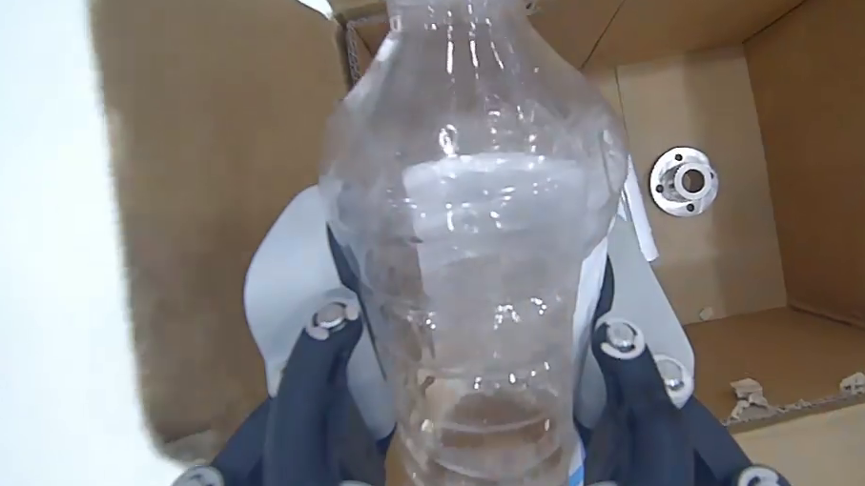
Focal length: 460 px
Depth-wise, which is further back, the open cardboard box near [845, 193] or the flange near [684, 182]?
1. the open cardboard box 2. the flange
2
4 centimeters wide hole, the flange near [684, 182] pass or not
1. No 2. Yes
1
